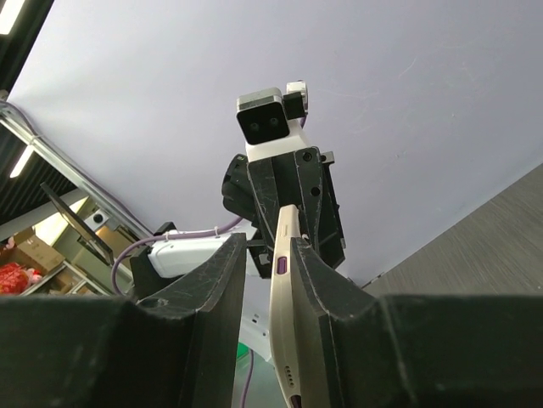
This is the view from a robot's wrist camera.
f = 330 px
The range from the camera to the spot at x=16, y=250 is 3.837 metres.
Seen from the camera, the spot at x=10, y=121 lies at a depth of 0.806 metres.
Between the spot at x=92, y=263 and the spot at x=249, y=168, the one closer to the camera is the spot at x=249, y=168.
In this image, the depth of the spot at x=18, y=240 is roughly 3.898 metres.
